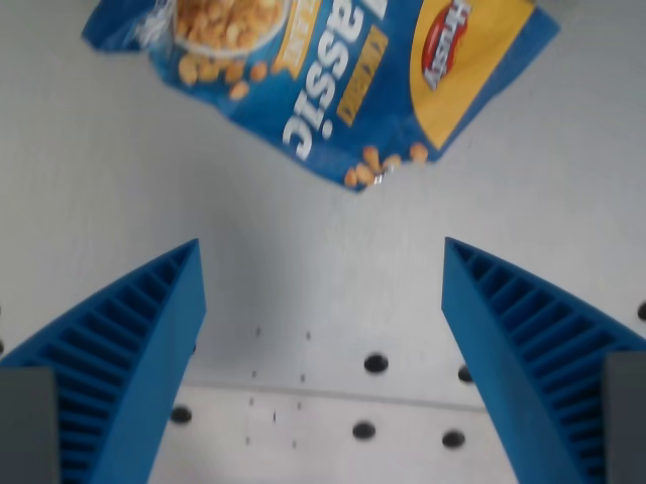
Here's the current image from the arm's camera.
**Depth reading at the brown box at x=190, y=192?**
Not in this picture

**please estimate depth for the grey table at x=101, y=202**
39.7 centimeters

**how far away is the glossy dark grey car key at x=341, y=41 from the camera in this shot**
No glossy dark grey car key in view

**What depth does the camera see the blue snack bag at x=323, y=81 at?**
35.4 centimeters

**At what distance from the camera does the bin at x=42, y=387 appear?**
No bin in view

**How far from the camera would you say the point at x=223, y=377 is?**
45.2 centimeters

